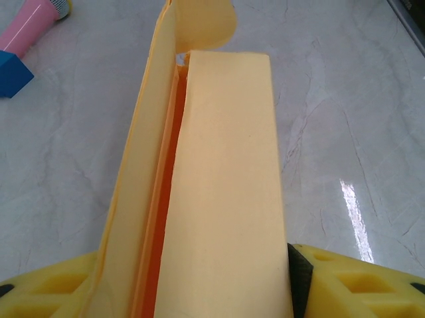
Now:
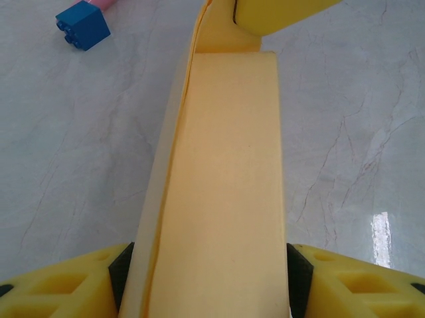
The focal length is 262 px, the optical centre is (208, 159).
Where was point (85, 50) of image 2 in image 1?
[10, 97]
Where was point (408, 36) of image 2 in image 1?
[309, 28]
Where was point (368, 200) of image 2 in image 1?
[296, 184]
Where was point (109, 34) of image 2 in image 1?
[32, 77]
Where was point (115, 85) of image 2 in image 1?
[46, 127]
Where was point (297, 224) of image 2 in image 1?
hidden
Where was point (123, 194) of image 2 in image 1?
[68, 233]
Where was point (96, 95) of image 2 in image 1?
[28, 140]
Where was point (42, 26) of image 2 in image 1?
out of view
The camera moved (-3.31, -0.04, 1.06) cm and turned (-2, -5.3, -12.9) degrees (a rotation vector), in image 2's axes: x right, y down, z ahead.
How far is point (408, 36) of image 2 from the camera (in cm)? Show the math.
In image 1: (309, 28)
Lens distortion: small
Corrected for the turn = (309, 28) rotated by (2, 5.3, 12.9) degrees = (370, 40)
Shift in x = 370 - 408 = -38 px
Pixels from centre = 370 - 208 = 162 px
Depth = (focal length · move right - pixels from centre · move ahead) / shift = (262 · (-3.31) - 162 · 1.06) / (-38) = (-867.22 - 171.72) / (-38) = -1038.94 / (-38) = 27.3 cm
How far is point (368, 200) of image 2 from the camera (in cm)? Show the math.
In image 1: (296, 184)
Lens distortion: small
Corrected for the turn = (296, 184) rotated by (2, 5.3, 12.9) degrees = (316, 198)
Shift in x = 316 - 368 = -52 px
Pixels from centre = 316 - 208 = 108 px
Depth = (focal length · move right - pixels from centre · move ahead) / shift = (262 · (-3.31) - 108 · 1.06) / (-52) = (-867.22 - 114.48) / (-52) = -981.7 / (-52) = 18.9 cm
